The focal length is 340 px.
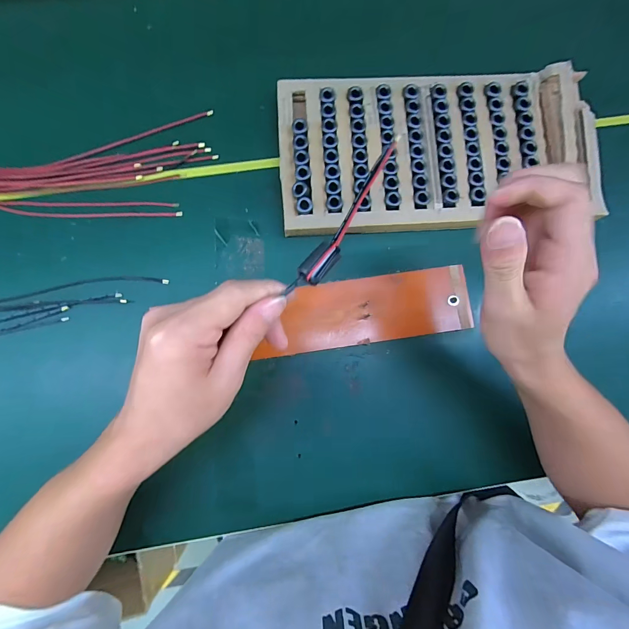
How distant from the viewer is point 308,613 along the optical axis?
217 millimetres

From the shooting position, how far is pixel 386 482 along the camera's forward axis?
36.7cm

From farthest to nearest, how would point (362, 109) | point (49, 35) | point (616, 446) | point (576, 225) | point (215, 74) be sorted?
1. point (49, 35)
2. point (215, 74)
3. point (362, 109)
4. point (616, 446)
5. point (576, 225)

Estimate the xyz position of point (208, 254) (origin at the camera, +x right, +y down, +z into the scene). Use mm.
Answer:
(-119, -67, 385)

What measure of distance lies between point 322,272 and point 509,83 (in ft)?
1.191

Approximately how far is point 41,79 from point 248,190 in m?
0.426

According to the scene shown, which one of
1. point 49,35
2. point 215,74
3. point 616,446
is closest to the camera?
point 616,446

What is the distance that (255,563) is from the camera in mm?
282

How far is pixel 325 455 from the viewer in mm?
369

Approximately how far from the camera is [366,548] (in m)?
0.275

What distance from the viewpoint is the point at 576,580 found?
218mm

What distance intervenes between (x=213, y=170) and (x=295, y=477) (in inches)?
13.77

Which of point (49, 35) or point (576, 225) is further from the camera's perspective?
point (49, 35)

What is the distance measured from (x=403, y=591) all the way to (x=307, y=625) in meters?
0.065

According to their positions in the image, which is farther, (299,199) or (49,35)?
(49,35)

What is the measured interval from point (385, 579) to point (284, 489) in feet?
0.474

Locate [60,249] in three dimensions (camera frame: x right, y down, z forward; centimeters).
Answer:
(-28.3, -7.3, 38.1)

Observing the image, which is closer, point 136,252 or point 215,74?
point 136,252

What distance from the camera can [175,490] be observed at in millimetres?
332

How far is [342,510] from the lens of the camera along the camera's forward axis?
0.358m

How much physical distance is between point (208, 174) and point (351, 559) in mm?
402

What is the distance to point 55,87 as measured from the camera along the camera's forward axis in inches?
21.20

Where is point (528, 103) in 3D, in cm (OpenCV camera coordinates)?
(24.0, -23.6, 38.3)
